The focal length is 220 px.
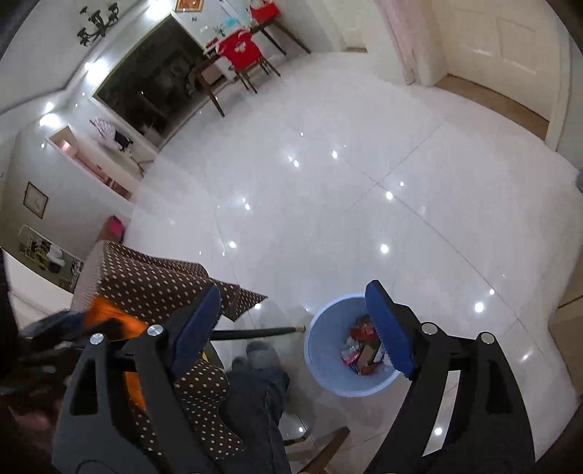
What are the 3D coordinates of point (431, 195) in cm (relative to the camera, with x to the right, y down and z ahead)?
(58.9, -13.6, 81.5)

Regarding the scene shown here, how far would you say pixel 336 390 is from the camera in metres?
0.412

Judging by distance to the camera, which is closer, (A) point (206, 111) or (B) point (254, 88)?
(B) point (254, 88)

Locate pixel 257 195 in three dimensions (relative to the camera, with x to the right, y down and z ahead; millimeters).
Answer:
(-214, -204, 1399)

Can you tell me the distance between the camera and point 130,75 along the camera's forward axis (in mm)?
3154

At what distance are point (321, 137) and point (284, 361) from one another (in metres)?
1.282

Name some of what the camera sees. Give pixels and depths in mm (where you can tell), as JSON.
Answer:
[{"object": "dotted cloth", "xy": [153, 277]}, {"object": "pale blue bin", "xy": [328, 368], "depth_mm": 510}]

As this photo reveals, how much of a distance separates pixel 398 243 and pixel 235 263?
83.9 centimetres

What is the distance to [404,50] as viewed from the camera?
955 millimetres

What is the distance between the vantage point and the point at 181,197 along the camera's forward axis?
2.079 metres

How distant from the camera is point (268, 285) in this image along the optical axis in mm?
1031

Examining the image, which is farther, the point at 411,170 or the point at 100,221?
the point at 100,221

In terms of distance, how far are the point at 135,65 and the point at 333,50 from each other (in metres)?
4.324

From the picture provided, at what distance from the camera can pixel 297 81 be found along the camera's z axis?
2.103 metres

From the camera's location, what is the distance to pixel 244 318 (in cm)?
100.4

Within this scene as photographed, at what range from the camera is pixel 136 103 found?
3663 millimetres

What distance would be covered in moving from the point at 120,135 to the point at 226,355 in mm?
4472

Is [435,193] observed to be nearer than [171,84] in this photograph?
Yes
